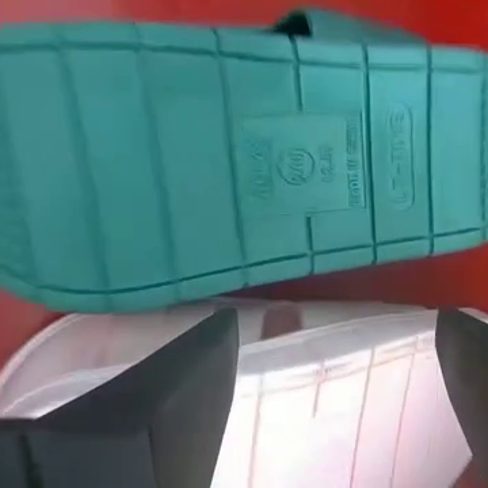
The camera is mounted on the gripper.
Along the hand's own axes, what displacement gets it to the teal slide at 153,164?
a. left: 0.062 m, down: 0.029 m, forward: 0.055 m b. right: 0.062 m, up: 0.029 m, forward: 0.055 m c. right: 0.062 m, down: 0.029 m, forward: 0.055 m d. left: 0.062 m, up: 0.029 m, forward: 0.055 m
d. left: 0.062 m, up: 0.029 m, forward: 0.055 m
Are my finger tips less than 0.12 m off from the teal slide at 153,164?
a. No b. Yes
b. Yes
